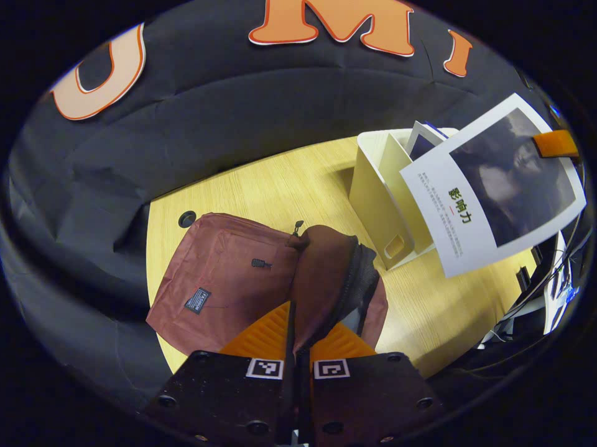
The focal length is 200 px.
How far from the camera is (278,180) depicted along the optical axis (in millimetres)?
512

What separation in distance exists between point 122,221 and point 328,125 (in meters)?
0.682

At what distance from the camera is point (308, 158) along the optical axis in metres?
0.549

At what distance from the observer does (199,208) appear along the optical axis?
48.0cm

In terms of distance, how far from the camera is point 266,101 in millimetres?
338

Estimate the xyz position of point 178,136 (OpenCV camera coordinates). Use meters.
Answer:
(-0.258, -0.216, 0.335)

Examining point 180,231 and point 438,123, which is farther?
point 438,123

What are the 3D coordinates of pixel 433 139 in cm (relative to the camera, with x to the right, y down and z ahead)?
(23.4, -16.7, 25.6)

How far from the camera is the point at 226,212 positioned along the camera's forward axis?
470mm

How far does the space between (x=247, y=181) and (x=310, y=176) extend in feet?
0.563

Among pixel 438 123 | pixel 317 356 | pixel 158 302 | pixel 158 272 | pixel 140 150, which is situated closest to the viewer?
pixel 317 356

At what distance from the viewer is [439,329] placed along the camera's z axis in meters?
0.288

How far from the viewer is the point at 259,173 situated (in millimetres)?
529

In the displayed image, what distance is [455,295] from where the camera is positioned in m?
0.321

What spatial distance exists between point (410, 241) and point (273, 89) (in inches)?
15.75

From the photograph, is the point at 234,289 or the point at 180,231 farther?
the point at 180,231

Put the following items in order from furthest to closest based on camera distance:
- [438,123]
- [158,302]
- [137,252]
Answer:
[438,123] > [137,252] > [158,302]

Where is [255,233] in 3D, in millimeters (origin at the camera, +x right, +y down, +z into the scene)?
(-77, 21, 349)

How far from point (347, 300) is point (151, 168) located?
52.1 cm

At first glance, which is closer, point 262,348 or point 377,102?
point 262,348

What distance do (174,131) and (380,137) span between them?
0.423 meters

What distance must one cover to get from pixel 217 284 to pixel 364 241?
308mm

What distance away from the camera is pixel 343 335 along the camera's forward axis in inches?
3.65
